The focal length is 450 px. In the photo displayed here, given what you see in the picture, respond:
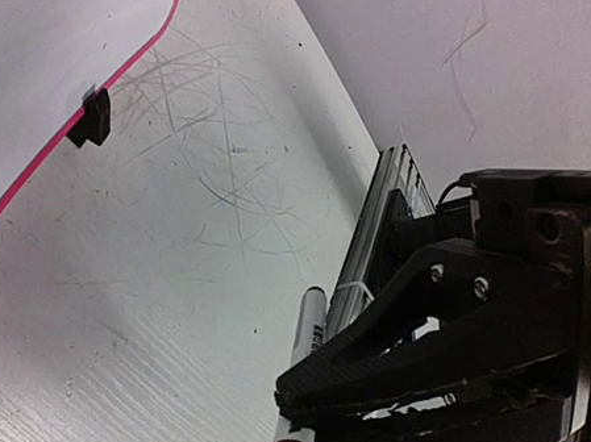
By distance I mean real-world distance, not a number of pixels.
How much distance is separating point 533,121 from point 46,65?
61.1 cm

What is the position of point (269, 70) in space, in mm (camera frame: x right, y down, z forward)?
(-26, -153, 438)

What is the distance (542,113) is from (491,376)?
1.900 feet

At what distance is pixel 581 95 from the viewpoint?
52.4 cm

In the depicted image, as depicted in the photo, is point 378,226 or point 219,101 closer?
point 219,101

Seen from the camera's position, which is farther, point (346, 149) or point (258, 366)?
point (346, 149)

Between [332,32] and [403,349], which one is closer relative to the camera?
[403,349]

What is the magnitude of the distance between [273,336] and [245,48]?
0.880ft

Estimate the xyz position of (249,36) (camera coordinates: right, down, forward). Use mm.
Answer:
(-46, -187, 426)

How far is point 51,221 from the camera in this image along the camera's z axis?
0.208 meters

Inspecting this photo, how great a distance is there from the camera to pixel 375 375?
107 millimetres

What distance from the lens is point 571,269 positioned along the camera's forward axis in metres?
0.104

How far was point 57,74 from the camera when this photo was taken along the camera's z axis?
17.0cm

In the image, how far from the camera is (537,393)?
11.0 centimetres

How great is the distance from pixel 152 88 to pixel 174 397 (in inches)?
8.09

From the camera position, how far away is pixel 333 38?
586 millimetres

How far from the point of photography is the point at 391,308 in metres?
0.140
